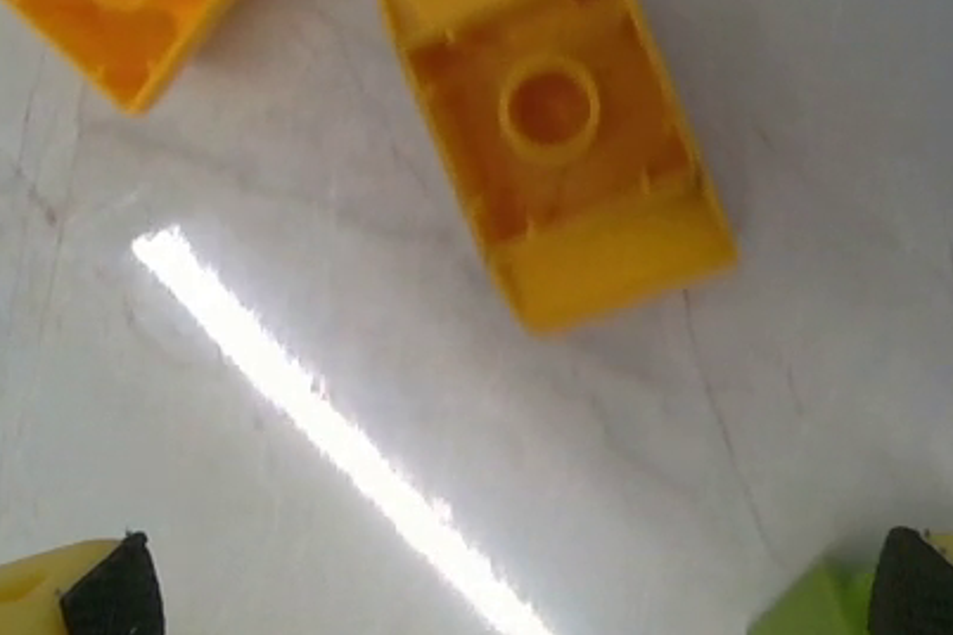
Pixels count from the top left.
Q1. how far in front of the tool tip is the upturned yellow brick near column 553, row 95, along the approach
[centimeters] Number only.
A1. 5.1

